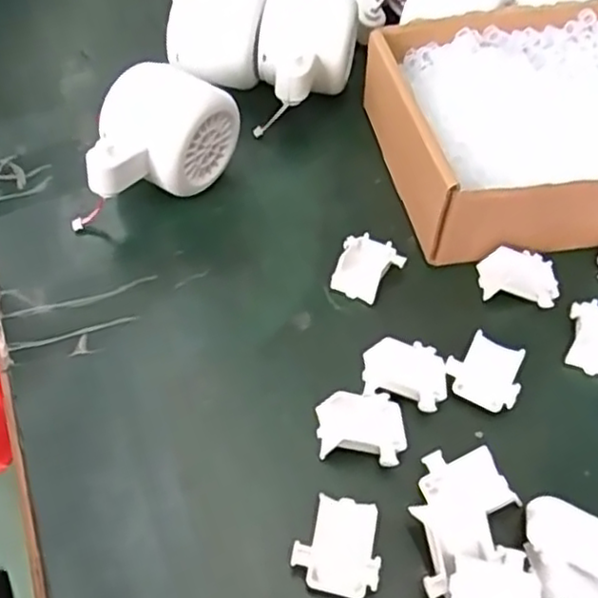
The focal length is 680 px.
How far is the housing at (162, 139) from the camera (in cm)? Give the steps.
Edge pixels: (98, 130), (239, 130)
Physical size ≈ 7.2 cm
Size in the image = 239 - 98 = 141 px
Depth = focal length × physical size / size in the image = 680 × 7.2 / 141 = 34.7 cm
